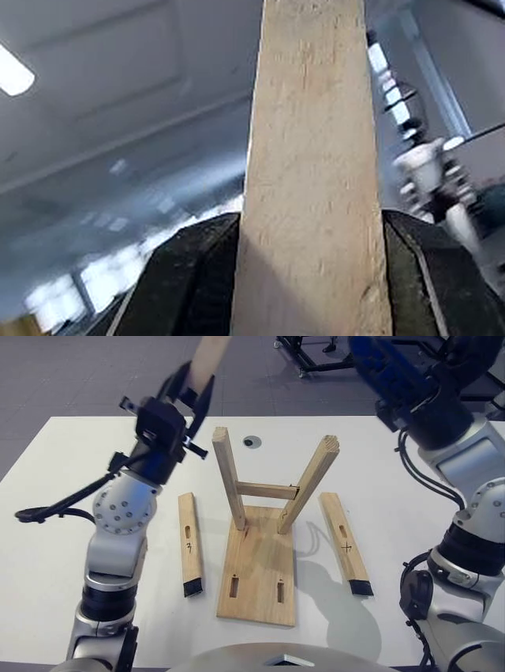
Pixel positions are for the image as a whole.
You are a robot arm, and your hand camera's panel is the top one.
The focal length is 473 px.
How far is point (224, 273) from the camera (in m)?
0.079
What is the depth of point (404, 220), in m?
0.089
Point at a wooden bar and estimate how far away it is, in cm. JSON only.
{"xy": [311, 105], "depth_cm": 10.4}
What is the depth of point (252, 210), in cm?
9.0
